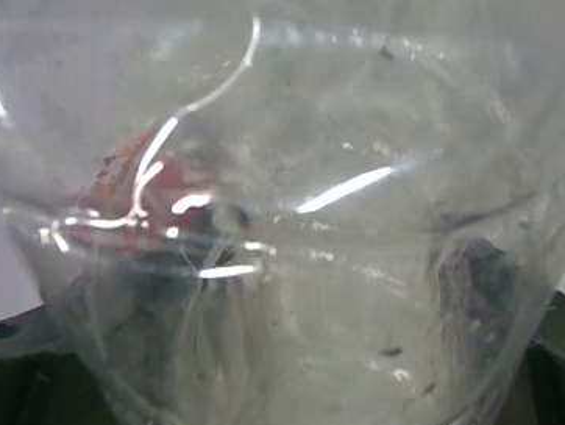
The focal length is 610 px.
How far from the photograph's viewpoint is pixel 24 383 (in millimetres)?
62

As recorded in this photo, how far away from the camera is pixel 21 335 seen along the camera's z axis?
81mm

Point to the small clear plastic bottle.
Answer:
(287, 164)

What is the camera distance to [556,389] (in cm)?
5.8

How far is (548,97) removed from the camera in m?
0.267

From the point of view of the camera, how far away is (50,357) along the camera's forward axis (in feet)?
0.226

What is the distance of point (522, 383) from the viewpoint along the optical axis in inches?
2.76

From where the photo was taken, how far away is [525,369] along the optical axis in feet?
0.227

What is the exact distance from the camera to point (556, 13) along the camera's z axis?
26.3cm
